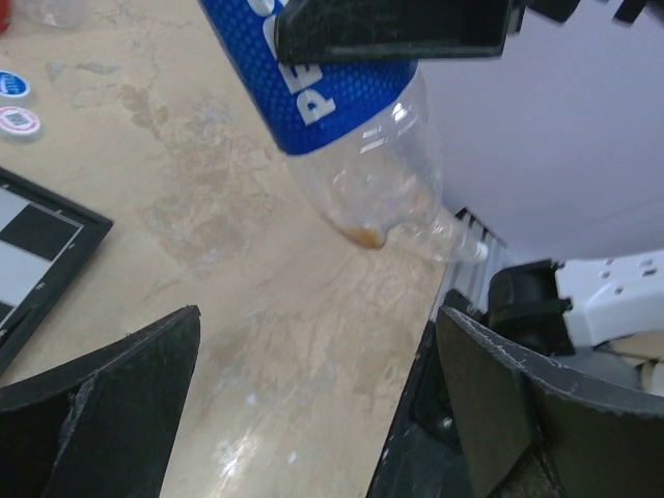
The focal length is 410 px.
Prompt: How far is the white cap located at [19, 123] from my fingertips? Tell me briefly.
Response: It measures 31.9 centimetres.

